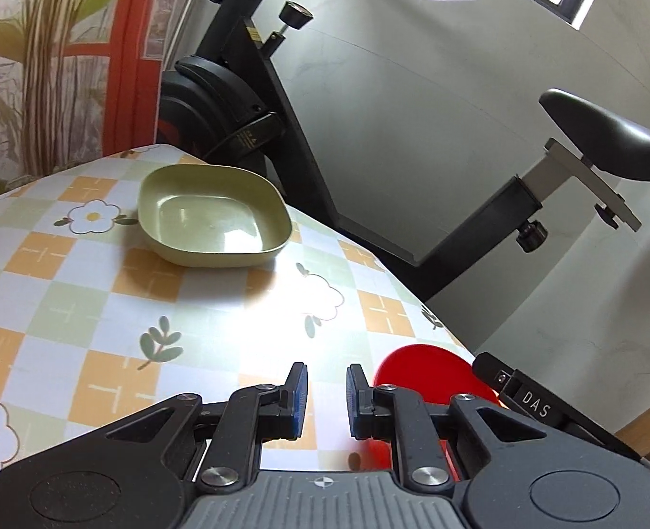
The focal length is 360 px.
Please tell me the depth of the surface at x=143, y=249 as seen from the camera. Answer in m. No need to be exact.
0.30
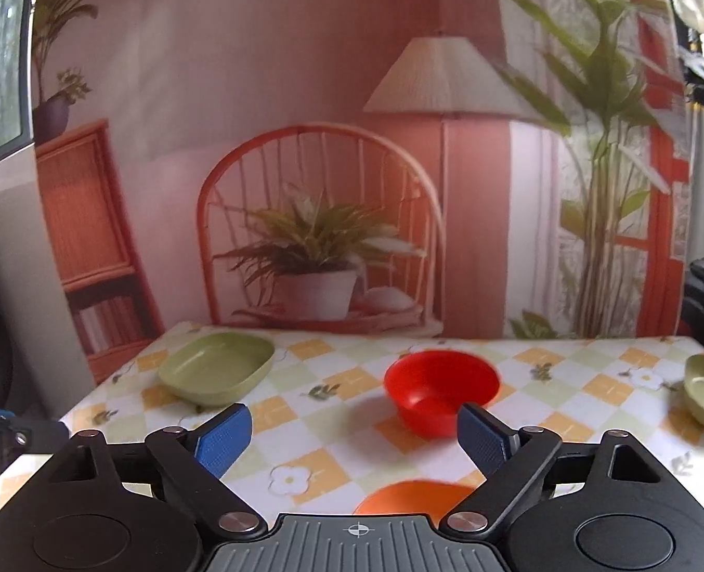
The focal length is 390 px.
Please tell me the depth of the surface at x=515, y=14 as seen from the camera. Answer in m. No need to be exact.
0.47
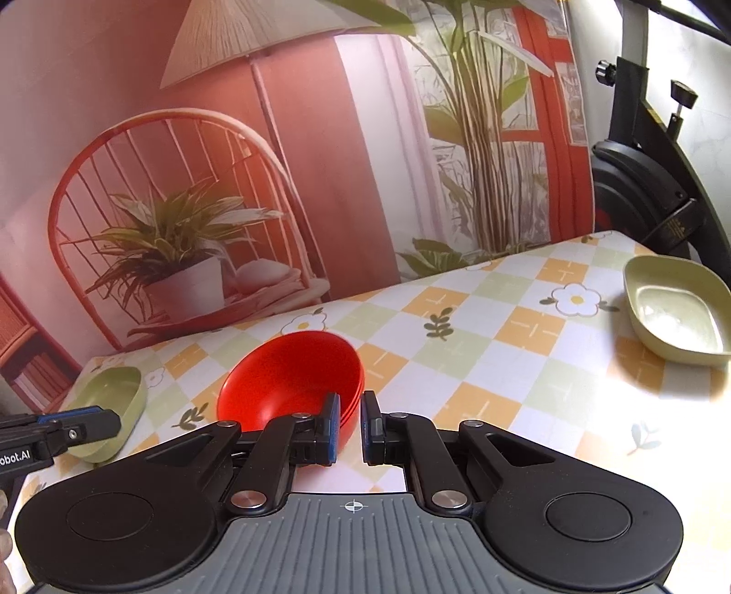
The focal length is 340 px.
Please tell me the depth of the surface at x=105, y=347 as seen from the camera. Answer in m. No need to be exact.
0.54
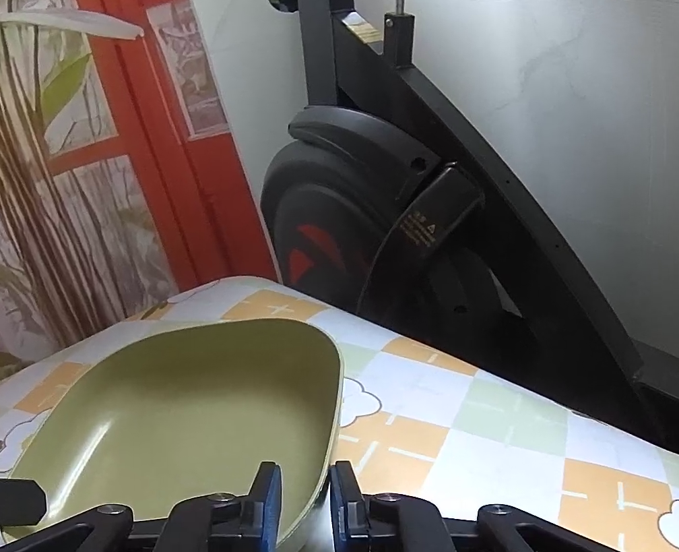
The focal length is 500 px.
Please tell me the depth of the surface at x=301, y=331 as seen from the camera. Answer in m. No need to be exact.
0.21
